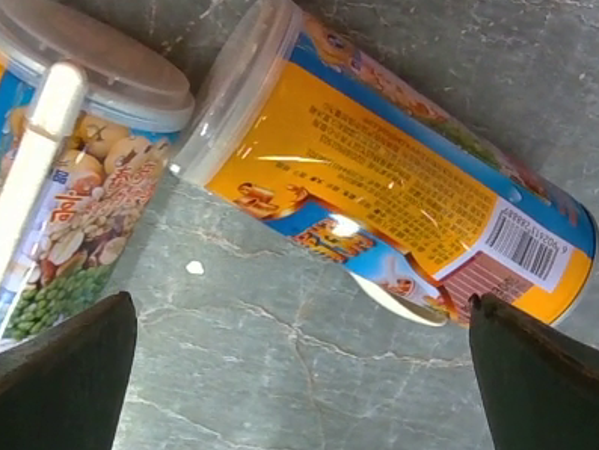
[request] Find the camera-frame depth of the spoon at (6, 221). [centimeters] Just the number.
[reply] 16.1
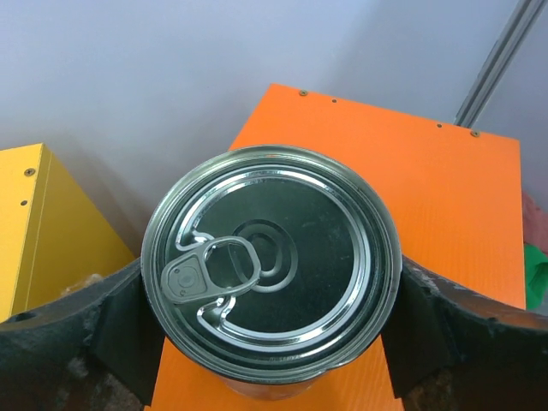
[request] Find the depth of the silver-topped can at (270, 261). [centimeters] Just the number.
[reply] 10.7
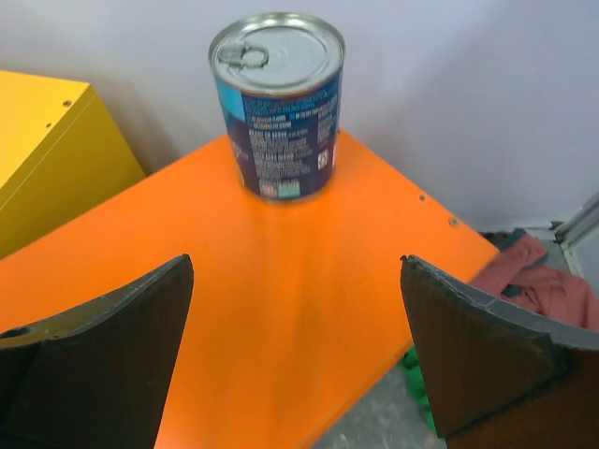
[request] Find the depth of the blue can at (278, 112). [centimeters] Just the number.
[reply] 21.9
